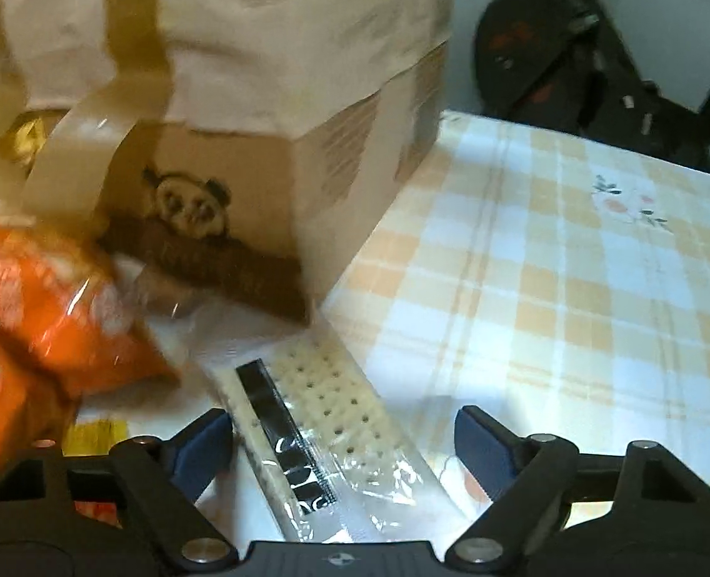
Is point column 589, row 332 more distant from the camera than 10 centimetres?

Yep.

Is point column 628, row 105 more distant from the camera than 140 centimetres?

Nope.

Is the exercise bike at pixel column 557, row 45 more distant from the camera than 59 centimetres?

Yep.

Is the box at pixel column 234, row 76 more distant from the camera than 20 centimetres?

Nope.

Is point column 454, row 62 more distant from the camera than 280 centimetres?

Nope.

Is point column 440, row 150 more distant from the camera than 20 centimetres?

Yep.

